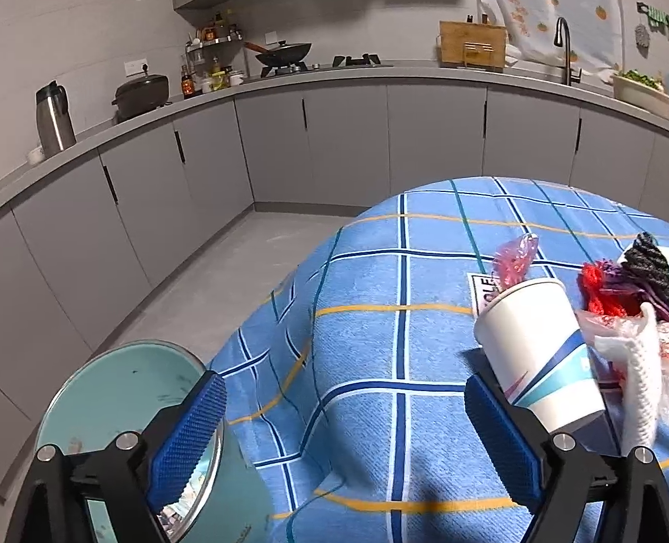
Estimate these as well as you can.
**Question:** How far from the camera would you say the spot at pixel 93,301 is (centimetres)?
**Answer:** 97.9

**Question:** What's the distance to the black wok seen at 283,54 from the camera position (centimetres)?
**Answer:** 146.6

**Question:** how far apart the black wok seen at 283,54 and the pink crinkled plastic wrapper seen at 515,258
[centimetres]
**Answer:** 173.2

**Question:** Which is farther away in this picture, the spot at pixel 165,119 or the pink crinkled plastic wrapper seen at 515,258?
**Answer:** spot at pixel 165,119

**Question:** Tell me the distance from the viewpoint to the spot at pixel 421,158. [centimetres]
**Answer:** 139.8

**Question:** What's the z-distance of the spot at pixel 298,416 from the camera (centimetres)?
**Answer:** 36.9

